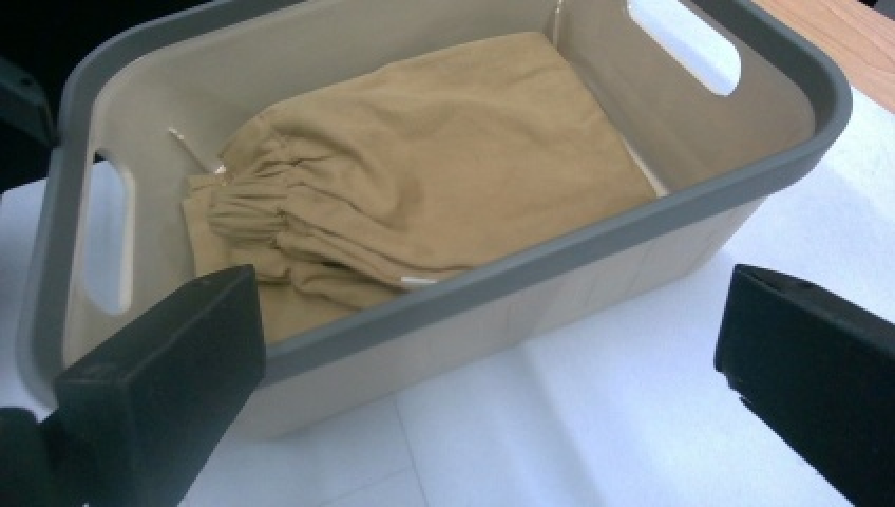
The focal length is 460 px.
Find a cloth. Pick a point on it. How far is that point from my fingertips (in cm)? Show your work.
Where the fingertips would meet: at (483, 279), depth ~ 11.2 cm
Cloth: at (421, 167), depth ~ 22.9 cm
Forward = object depth - fingertip depth = 22.9 - 11.2 = 11.7 cm
Right of the fingertips ~ -2.2 cm
Down from the fingertips ~ -4.9 cm
Distance = sqrt(forward**2 + right**2 + down**2) = sqrt(11.7**2 + (-2.2)**2 + (-4.9)**2) = 12.9 cm
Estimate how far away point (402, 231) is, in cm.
20.9
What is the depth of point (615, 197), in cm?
22.0
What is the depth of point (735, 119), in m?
0.19
